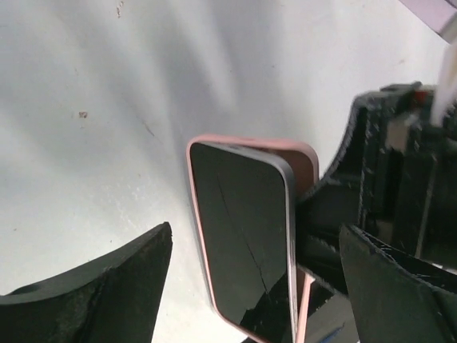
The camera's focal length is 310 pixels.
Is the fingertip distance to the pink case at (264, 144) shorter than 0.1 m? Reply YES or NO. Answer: YES
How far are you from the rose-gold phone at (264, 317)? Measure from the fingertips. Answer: 93 mm
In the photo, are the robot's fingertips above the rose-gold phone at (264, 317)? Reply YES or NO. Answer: YES
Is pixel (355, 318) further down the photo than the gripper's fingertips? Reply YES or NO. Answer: YES
